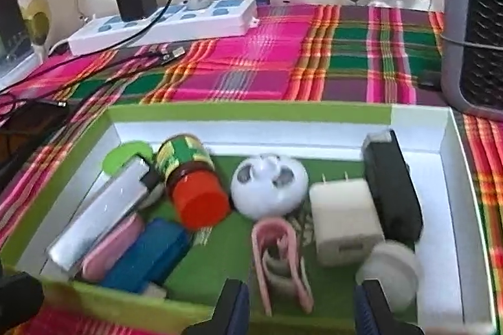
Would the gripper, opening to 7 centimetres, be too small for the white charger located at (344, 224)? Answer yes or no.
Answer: no
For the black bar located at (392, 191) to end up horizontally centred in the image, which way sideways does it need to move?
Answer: left
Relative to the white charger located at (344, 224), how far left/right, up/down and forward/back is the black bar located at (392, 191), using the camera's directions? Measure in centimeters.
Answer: right: 2.5, up: 1.5, forward: 0.4
